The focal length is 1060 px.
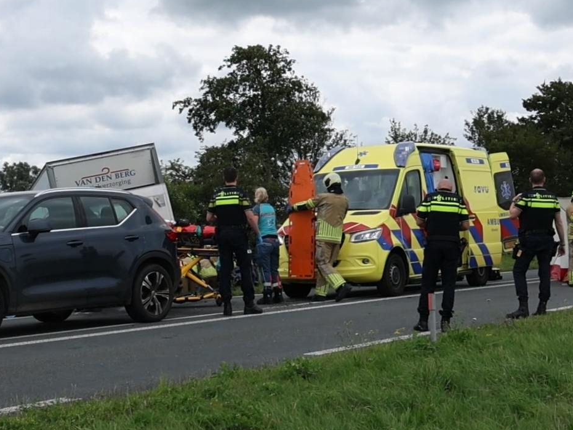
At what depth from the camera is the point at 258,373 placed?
8.31 m

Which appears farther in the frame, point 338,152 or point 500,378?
point 338,152

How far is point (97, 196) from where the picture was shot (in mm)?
13225

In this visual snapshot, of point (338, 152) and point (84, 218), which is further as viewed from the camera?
point (338, 152)

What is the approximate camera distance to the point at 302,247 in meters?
17.0

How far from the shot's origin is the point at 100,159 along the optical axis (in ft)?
71.9

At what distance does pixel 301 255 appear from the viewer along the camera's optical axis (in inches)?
672

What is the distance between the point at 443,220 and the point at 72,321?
5320 mm

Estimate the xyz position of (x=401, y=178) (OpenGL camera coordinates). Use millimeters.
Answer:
(1963, 624, -17994)

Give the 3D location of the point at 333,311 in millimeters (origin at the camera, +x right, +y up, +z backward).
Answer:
(656, -1329, -14670)

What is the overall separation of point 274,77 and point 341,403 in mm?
55879

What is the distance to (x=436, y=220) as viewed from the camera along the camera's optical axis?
38.0 ft

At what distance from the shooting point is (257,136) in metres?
60.9

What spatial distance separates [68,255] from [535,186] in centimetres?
575

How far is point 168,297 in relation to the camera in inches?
540

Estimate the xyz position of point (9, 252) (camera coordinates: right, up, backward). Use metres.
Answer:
(-3.02, -0.41, -11.67)

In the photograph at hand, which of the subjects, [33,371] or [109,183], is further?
[109,183]

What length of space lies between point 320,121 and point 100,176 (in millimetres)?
39771

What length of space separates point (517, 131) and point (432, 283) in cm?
5931

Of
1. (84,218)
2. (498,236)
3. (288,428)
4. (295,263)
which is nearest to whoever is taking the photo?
(288,428)

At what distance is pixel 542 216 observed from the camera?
13.2m

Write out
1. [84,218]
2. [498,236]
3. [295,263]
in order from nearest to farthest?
[84,218]
[295,263]
[498,236]

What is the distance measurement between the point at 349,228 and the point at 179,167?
4114cm
